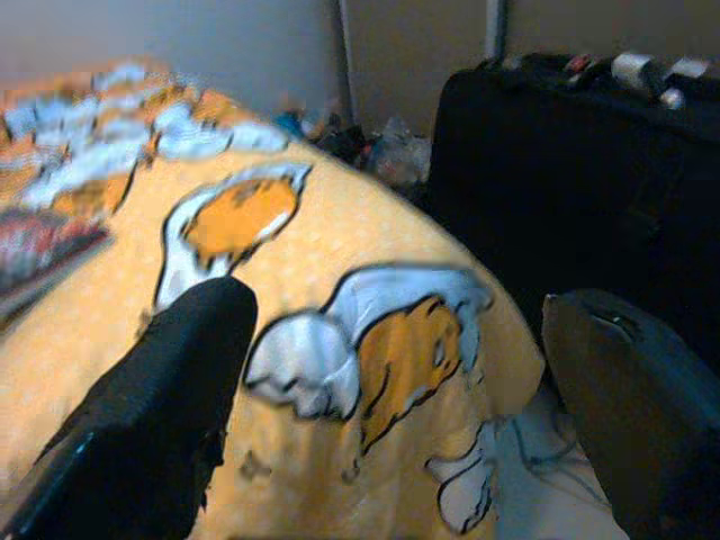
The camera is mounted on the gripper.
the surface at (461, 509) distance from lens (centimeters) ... 56.5
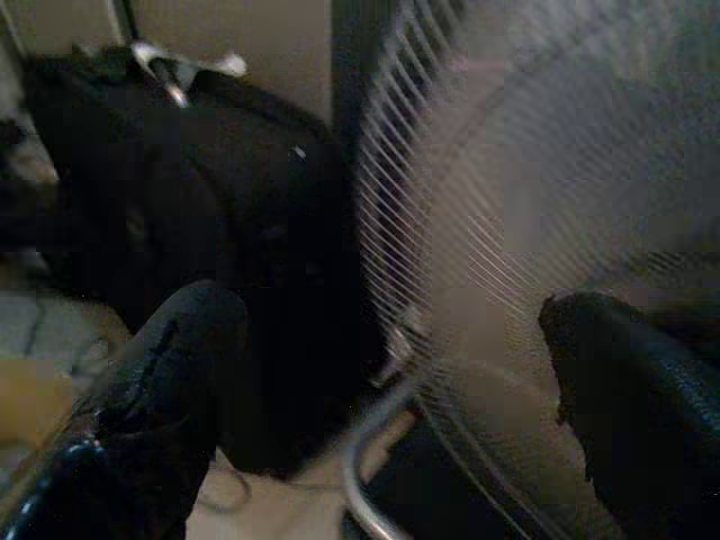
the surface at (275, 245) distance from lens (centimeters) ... 52.8
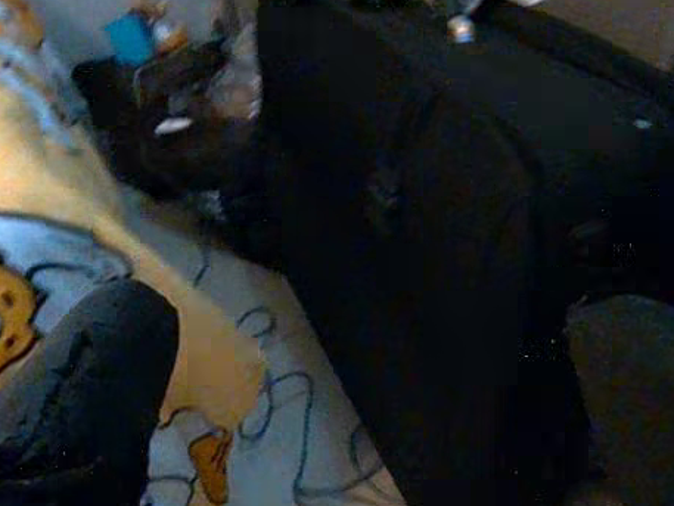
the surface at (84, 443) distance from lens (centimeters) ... 6.5
